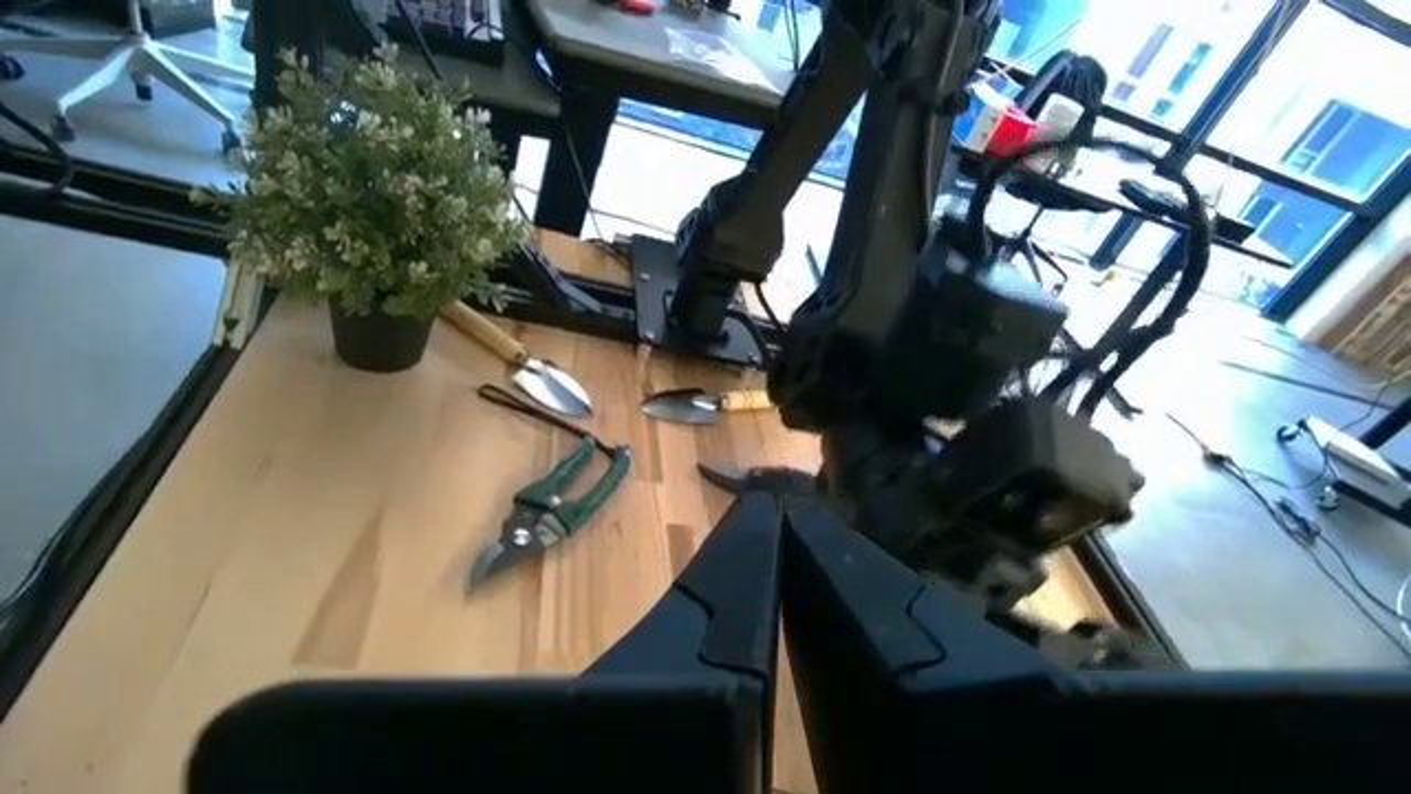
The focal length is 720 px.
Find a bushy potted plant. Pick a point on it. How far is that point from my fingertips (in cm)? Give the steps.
Where the fingertips would meet: at (789, 517), depth ≈ 10.9 cm
Bushy potted plant: at (375, 221), depth ≈ 44.0 cm
Ahead = object depth - fingertip depth = 44.0 - 10.9 = 33.1 cm
Right of the fingertips ≈ -22.5 cm
Down from the fingertips ≈ -12.7 cm
Total distance = √(ahead² + right² + down²) = √(33.1² + (-22.5)² + (-12.7)²) = 42.0 cm
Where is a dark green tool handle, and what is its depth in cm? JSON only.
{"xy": [580, 508], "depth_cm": 49.8}
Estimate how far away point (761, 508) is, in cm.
9.8
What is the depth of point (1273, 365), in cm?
433.9
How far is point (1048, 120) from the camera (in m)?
2.274
